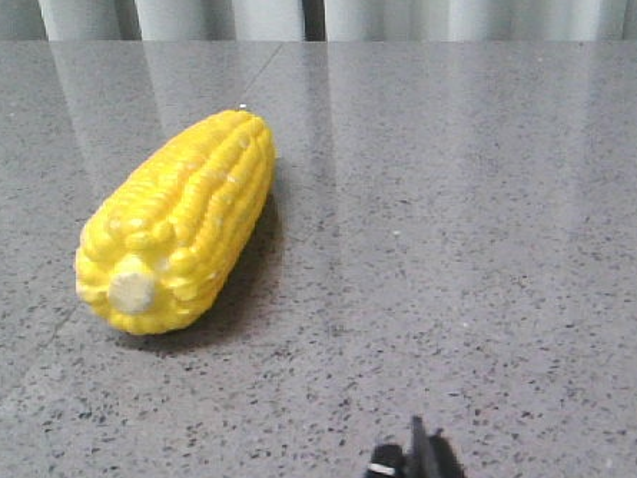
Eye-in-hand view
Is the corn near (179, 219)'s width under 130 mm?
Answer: yes
